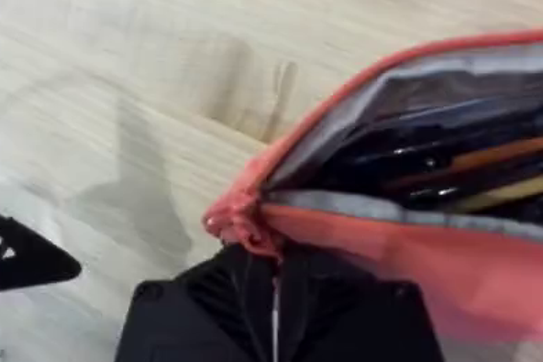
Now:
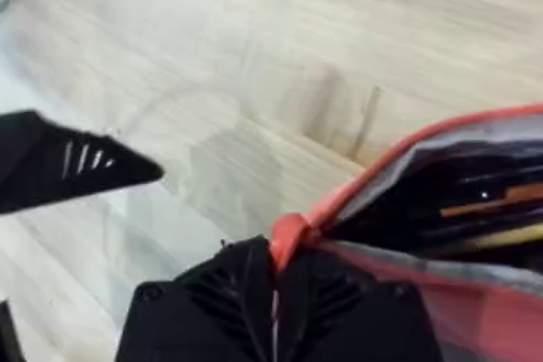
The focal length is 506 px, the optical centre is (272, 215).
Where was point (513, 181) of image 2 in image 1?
[460, 149]
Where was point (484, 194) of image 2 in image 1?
[431, 162]
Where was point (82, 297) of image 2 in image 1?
out of view
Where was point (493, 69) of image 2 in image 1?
[416, 42]
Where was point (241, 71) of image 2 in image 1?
[123, 44]
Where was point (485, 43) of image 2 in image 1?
[406, 15]
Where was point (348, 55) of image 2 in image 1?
[256, 27]
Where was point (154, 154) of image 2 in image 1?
[6, 146]
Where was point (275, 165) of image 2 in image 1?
[172, 152]
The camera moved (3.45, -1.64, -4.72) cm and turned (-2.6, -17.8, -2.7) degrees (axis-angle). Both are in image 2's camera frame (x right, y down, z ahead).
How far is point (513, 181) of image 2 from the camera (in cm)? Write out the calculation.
Same point in image 1: (460, 149)
Lens distortion: small
Corrected for the turn = (460, 149) rotated by (2.6, 17.8, 2.7) degrees = (677, 125)
Parallax in x = 677 − 513 = 164 px
Pixels from centre = 677 − 272 = 405 px
Depth = (focal length × move right − pixels from centre × move ahead) / parallax = (506 × 3.45 − 405 × (-4.72)) / 164 = (1745.7 − (-1911.6)) / 164 = 3657.3 / 164 = 22.3 cm
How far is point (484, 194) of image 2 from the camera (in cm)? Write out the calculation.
Same point in image 1: (431, 162)
Lens distortion: small
Corrected for the turn = (431, 162) rotated by (2.6, 17.8, 2.7) degrees = (635, 141)
Parallax in x = 635 − 484 = 151 px
Pixels from centre = 635 − 272 = 363 px
Depth = (focal length × move right − pixels from centre × move ahead) / parallax = (506 × 3.45 − 363 × (-4.72)) / 151 = (1745.7 − (-1713.36)) / 151 = 3459.06 / 151 = 22.9 cm
